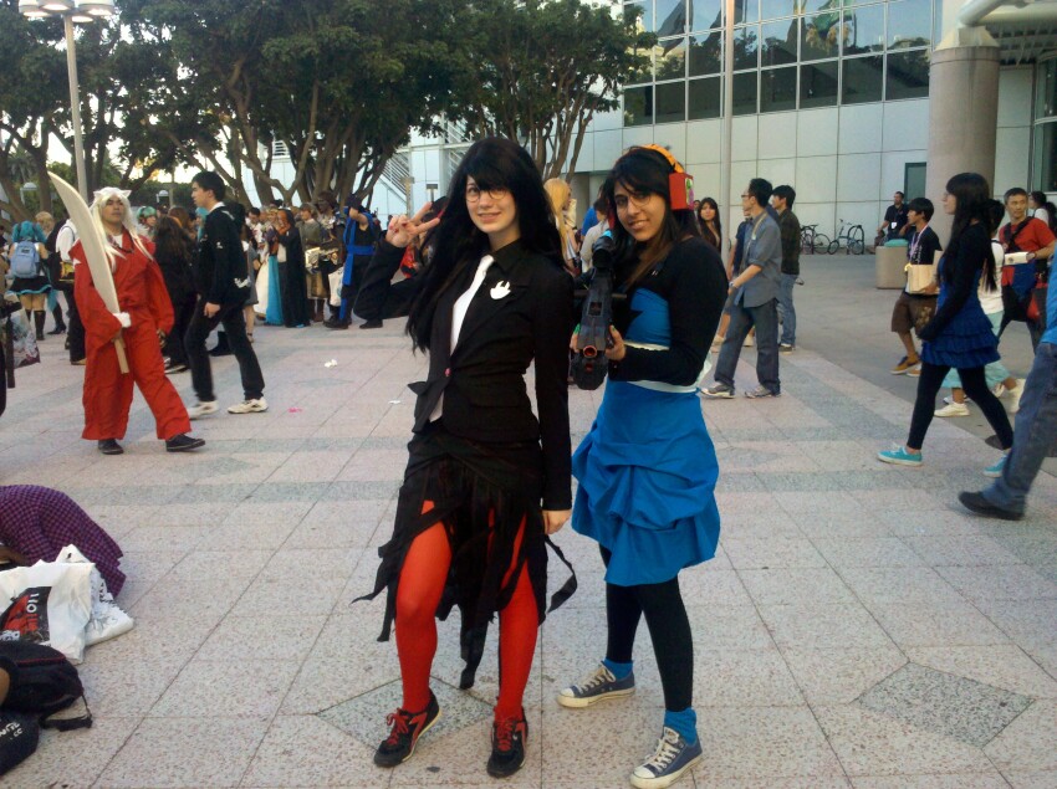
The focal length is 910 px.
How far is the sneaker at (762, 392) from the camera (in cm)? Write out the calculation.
Edge pixels: (744, 394), (780, 392)
Real size parallel to the image plane ≈ 27.8 cm
Apparent size = √((780 − 744)² + (394 − 392)²) = 36 px
Depth = focal length × real size / apparent size = 910 × 27.8 / 36 = 702.7 cm
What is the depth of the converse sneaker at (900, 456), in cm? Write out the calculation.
Edge pixels: (877, 454), (922, 457)
Real size parallel to the image plane ≈ 26.8 cm
Apparent size = √((922 − 877)² + (457 − 454)²) = 45 px
Depth = focal length × real size / apparent size = 910 × 26.8 / 45 = 542.0 cm
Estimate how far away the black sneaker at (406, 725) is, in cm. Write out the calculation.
Edge pixels: (431, 691), (377, 766)
Real size parallel to the image plane ≈ 26.3 cm
Apparent size = √((431 − 377)² + (766 − 691)²) = 92 px
Depth = focal length × real size / apparent size = 910 × 26.3 / 92 = 260.1 cm
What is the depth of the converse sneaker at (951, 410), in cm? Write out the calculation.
Edge pixels: (934, 413), (969, 410)
Real size parallel to the image plane ≈ 24.2 cm
Apparent size = √((969 − 934)² + (413 − 410)²) = 35 px
Depth = focal length × real size / apparent size = 910 × 24.2 / 35 = 629.2 cm
